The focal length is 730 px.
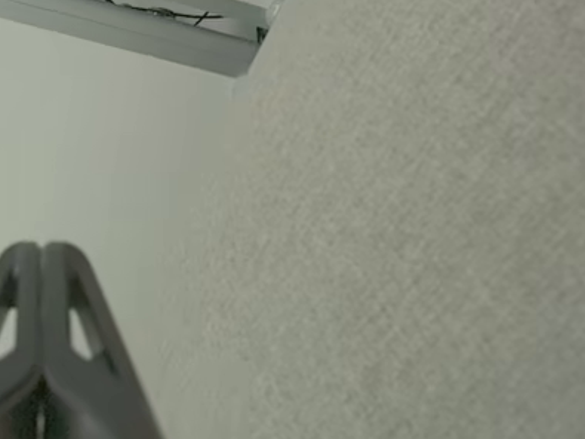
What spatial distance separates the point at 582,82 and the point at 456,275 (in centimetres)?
5.6

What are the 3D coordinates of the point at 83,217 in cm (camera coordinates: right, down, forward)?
(-21.9, -0.3, 76.6)

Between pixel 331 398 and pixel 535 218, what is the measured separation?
3.47 inches

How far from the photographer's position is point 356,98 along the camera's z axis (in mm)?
283

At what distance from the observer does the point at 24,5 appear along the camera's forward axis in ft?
2.071

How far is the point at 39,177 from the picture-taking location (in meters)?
0.726

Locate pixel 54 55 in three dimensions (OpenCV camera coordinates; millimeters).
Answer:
(-219, -158, 664)

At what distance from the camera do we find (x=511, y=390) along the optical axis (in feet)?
0.636

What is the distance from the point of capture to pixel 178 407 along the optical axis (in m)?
0.355

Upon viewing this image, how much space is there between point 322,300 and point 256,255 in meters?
0.059

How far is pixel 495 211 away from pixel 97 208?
60.8cm

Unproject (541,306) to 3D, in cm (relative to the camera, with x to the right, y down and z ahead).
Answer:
(5.5, 2.0, 19.3)

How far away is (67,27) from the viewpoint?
65.2 cm

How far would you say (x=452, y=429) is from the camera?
0.676ft

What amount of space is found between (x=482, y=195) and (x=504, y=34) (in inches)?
1.76

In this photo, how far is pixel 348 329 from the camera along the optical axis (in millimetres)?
253

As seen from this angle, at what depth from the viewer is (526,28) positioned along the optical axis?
0.714ft
